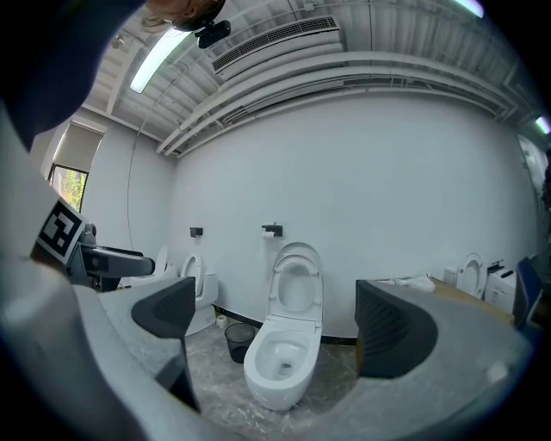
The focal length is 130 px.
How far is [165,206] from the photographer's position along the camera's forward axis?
2.085 m

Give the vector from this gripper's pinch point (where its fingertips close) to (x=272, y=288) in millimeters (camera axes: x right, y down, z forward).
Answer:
(-7, 430, 732)

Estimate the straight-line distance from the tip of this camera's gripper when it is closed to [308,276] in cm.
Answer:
84.7

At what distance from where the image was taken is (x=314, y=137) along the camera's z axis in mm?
1134

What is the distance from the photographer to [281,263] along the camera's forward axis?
0.862 m

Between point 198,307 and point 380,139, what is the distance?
7.562ft

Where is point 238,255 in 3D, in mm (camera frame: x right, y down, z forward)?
(-393, 393, 1356)

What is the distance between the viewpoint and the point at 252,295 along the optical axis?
1241 mm

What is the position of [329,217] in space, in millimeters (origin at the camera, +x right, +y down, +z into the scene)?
(450, -13, 1026)

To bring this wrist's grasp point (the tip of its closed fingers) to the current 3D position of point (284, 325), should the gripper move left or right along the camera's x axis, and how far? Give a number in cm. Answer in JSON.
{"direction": "right", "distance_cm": 7.2}

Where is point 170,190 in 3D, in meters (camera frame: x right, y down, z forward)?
(-2.060, -0.563, 2.173)

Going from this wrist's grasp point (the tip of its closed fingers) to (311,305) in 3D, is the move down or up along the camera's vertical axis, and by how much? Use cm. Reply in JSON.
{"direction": "down", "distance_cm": 50.6}

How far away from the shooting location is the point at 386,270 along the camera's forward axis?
79.6 cm

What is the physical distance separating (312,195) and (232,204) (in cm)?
88.5

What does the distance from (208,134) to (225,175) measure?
1.022m

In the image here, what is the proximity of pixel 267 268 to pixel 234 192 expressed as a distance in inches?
35.67

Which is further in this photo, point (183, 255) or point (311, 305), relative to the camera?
point (183, 255)

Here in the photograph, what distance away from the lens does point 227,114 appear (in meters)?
1.430

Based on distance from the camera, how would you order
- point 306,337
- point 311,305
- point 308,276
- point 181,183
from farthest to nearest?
point 181,183, point 308,276, point 311,305, point 306,337

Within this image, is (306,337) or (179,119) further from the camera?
(179,119)

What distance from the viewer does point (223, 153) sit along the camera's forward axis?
5.308ft

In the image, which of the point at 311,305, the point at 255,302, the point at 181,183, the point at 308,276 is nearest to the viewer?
the point at 311,305

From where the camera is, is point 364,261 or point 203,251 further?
point 203,251

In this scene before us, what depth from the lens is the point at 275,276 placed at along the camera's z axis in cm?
85.5

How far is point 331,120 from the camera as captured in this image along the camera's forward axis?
107.7cm

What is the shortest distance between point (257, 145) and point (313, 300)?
1576 mm

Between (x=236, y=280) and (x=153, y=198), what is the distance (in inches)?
83.85
